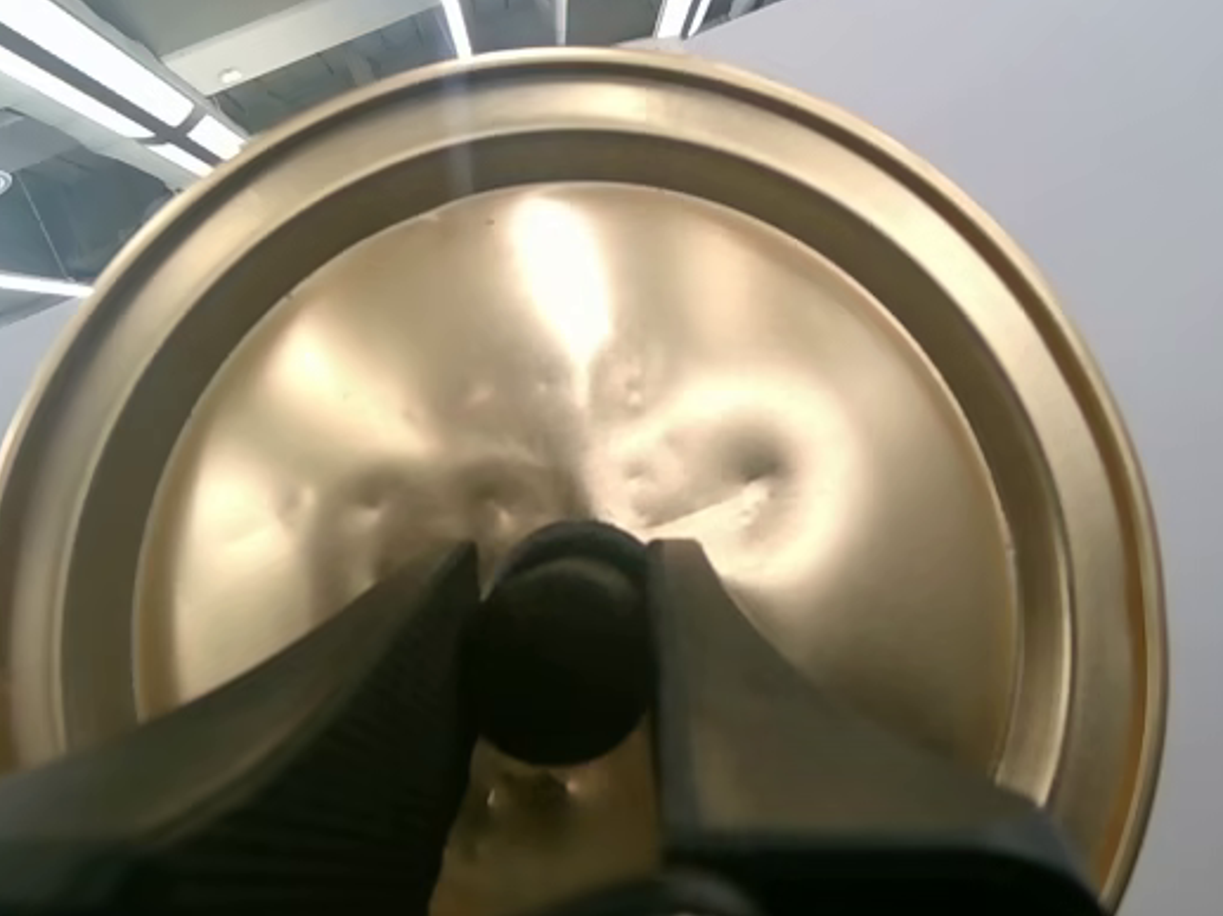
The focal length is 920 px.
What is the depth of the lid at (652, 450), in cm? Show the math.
Physical size ≈ 16.6 cm
Opposite edges: (37, 382), (1145, 505)
Apparent size = √((1145 − 37)² + (505 − 382)²) = 1115 px
Depth = focal length × physical size ÷ apparent size = 920 × 16.6 ÷ 1115 = 13.7 cm
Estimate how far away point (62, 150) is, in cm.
269.3
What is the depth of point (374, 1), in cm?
279.2
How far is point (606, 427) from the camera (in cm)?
14.4
